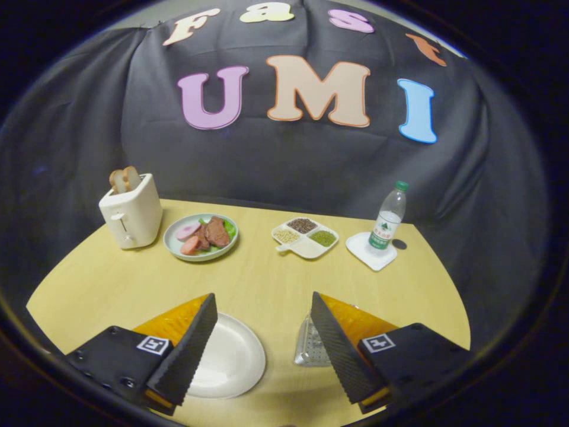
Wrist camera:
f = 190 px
Question: Given the surface at (393, 308) and the surface at (141, 248), return the one farther from the camera. Reply in plain English.
Answer: Looks like the surface at (141, 248).

Question: Given 40 cm, is the surface at (307, 114) nearer the camera than that?
Answer: No.

Question: Which sits closer to the camera, the surface at (194, 274) or the surface at (275, 88), in this frame? Reply in plain English.
Answer: Going with the surface at (194, 274).

